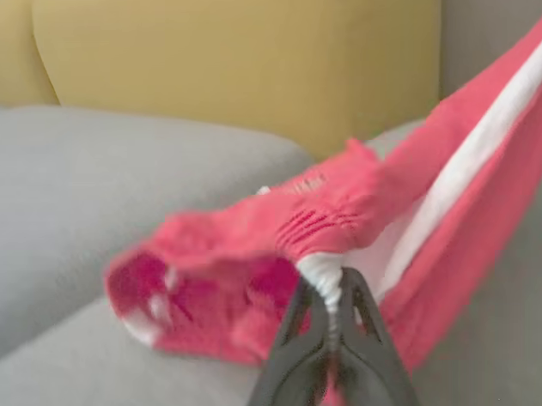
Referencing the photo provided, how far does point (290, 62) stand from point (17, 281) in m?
0.477

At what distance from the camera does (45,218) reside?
0.479 m

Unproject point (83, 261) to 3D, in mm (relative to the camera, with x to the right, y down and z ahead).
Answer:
(-179, 58, 430)

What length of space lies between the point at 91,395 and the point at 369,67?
57.7 centimetres

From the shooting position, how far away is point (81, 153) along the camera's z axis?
66.1cm

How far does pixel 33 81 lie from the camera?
145.0 cm

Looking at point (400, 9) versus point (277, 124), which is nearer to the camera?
point (400, 9)

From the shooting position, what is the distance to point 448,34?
79.6 cm

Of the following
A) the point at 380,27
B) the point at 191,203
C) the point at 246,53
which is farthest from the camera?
the point at 246,53

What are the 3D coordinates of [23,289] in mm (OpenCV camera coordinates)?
(-220, 79, 399)

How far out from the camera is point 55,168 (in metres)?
0.605

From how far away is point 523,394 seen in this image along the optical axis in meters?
0.144

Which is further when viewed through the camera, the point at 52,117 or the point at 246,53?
the point at 52,117

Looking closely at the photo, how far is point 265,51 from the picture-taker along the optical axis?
0.708 metres

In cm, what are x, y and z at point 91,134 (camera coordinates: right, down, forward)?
(-29.8, -11.3, 76.9)

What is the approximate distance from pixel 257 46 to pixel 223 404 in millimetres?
641

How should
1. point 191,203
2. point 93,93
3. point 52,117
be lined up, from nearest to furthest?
point 191,203 → point 52,117 → point 93,93

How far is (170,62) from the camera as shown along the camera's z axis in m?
0.901

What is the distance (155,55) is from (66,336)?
784 millimetres

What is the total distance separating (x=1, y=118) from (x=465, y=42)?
1044 mm

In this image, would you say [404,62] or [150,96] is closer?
[404,62]

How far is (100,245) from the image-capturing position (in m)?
0.445

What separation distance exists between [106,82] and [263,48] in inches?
22.35
